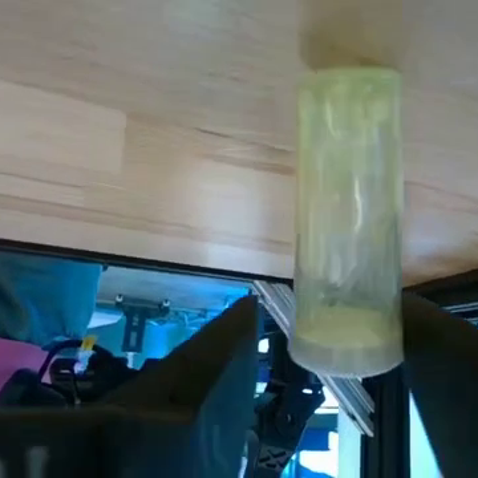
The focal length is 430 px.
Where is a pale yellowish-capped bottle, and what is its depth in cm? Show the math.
Pixel: (349, 219)
Edge pixels: (346, 67), (346, 377)
Apparent size = 377 - 67 = 310 px
True size ~ 6.6 cm
Depth = focal length * true size / apparent size = 430 * 6.6 / 310 = 9.2 cm
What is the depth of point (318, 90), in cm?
9.2
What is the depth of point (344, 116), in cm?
9.1
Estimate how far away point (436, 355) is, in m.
0.087
